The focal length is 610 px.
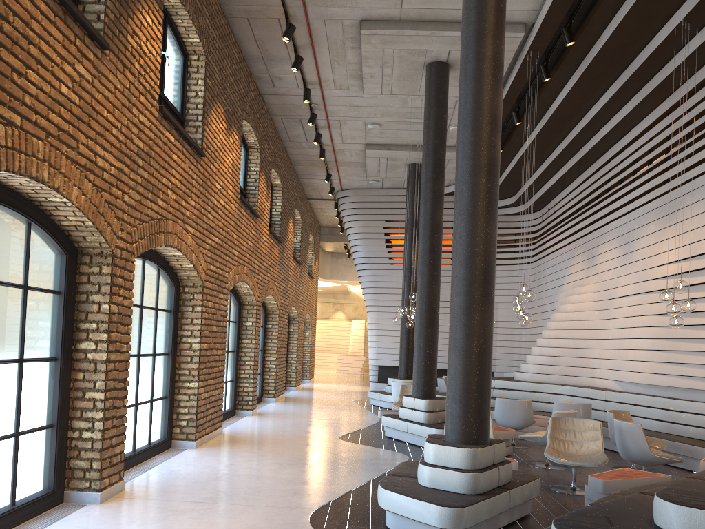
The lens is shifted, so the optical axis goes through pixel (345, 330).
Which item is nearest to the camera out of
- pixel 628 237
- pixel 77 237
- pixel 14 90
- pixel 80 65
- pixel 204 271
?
pixel 14 90

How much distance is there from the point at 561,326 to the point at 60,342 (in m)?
9.80

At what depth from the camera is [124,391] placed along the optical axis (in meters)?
5.74

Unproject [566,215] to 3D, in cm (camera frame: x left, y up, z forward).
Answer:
(-511, 265, 1401)

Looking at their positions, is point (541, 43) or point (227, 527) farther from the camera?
point (541, 43)

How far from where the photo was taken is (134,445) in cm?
700

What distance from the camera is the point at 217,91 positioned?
851 centimetres

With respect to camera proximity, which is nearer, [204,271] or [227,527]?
[227,527]

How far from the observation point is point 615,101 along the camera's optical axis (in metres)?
9.77

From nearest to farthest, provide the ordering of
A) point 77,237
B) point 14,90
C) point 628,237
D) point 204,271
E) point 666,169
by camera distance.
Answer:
point 14,90
point 77,237
point 204,271
point 666,169
point 628,237

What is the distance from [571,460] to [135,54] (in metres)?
5.94

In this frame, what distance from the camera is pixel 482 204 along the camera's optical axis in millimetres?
5065

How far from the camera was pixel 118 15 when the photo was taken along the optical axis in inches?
207

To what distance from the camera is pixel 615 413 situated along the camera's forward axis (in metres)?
8.31

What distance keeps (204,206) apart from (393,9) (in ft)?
12.4

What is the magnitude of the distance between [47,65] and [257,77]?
7.10m

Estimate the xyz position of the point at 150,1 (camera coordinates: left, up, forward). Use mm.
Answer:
(1922, 3242, 5982)

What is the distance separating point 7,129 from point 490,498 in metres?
4.25

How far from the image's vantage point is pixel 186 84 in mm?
7860

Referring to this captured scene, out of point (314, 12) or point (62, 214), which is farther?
point (314, 12)

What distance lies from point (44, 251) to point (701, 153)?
7968 millimetres

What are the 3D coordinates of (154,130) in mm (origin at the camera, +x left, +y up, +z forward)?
(1952, 2041, 6208)

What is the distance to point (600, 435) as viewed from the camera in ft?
22.3
